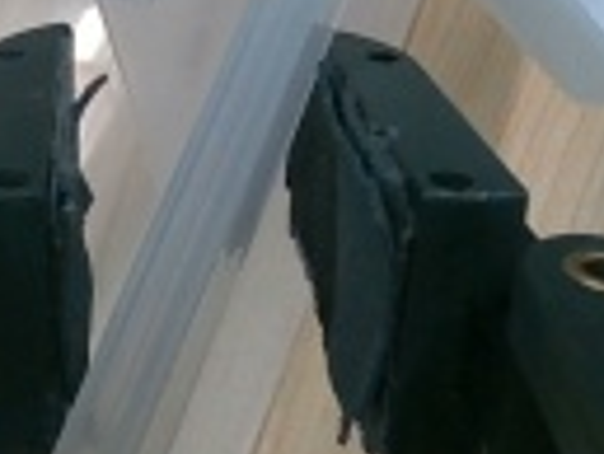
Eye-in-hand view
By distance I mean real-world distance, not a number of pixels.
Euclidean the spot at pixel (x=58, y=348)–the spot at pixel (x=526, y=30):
3 inches
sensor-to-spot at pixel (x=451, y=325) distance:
3 inches
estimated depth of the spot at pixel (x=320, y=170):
4 inches
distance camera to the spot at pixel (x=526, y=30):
5 inches
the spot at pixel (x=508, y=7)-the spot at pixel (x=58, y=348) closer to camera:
the spot at pixel (x=58, y=348)
